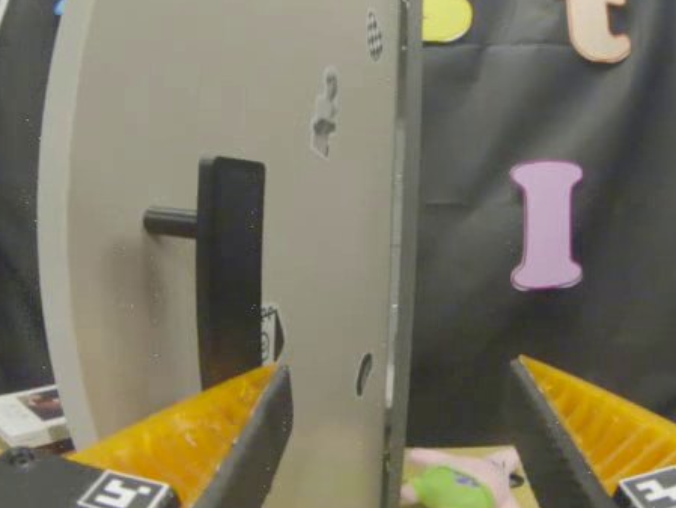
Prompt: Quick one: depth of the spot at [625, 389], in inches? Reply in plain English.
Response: Relative to the camera, the spot at [625, 389] sits at a depth of 36.8 inches.

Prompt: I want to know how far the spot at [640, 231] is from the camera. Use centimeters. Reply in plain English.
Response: Along the camera's viewing axis, the spot at [640, 231] is 89.0 centimeters out.

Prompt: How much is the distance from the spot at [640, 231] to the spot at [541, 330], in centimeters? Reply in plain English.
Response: The vector from the spot at [640, 231] to the spot at [541, 330] has a length of 32.6 centimeters.

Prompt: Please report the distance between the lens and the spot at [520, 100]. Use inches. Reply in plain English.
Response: Seen from the camera, the spot at [520, 100] lies at a depth of 36.2 inches.

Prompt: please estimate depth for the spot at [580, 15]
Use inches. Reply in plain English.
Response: The distance between the lens and the spot at [580, 15] is 33.6 inches.

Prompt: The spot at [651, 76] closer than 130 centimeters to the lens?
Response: Yes.

